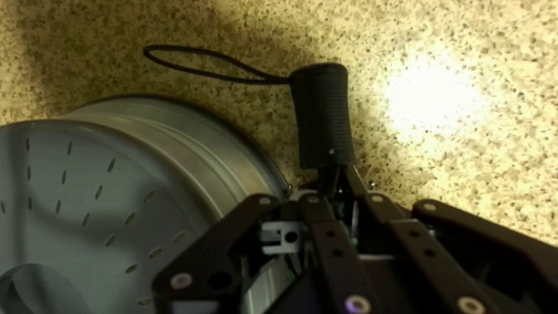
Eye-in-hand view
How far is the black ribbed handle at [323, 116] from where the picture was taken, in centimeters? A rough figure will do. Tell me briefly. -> Depth: 17 cm.
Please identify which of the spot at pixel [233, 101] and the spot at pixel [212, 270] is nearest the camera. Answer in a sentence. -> The closer one is the spot at pixel [212, 270].
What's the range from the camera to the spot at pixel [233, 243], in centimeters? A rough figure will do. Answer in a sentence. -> It's about 10 cm away.
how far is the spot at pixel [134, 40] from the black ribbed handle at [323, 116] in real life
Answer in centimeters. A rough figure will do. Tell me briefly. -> Roughly 17 cm in a straight line.
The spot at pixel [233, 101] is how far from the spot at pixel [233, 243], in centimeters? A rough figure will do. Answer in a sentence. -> It comes to 15 cm.
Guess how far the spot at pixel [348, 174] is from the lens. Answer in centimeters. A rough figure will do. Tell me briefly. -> About 16 cm from the camera.
